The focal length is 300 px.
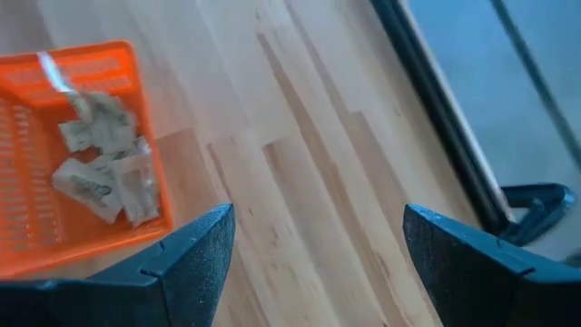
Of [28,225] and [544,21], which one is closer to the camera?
[28,225]

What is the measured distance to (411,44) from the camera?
0.320m

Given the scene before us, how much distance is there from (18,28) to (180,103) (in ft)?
0.512

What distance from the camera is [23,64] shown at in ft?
0.731

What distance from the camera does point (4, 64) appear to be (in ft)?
0.713

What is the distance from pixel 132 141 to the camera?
0.833 feet

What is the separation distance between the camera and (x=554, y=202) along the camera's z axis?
29.4 cm

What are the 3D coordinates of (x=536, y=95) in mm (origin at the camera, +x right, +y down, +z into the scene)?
(1221, -349, 1475)

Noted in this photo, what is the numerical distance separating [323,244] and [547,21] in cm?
204.3

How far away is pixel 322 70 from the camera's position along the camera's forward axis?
1.031ft

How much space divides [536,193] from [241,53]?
1.157 feet

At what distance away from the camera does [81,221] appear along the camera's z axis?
9.84 inches

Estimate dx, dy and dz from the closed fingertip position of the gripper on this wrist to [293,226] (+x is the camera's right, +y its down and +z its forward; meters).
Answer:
(-0.011, 0.041, 0.175)

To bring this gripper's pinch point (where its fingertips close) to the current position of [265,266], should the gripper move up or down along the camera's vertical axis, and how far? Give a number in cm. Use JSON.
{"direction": "down", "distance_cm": 7.6}

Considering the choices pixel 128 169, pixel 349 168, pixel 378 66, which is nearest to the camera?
pixel 128 169

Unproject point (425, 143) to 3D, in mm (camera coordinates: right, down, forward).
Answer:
(143, -24, 321)

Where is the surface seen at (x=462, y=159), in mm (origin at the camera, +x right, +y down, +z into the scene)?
(178, -6, 310)

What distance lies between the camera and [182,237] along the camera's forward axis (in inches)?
3.05

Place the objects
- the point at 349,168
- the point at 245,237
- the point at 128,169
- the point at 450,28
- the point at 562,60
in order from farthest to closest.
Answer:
the point at 562,60, the point at 450,28, the point at 349,168, the point at 245,237, the point at 128,169

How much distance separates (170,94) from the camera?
0.282 meters

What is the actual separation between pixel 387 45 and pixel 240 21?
164 mm

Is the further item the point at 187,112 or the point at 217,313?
the point at 187,112

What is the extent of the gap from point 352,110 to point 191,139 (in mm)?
166

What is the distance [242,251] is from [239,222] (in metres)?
0.026

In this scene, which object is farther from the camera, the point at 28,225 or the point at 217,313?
the point at 217,313

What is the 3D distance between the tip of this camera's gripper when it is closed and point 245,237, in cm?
18.1

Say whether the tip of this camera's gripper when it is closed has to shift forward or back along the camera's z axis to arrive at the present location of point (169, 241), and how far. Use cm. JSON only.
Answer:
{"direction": "back", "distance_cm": 3.3}
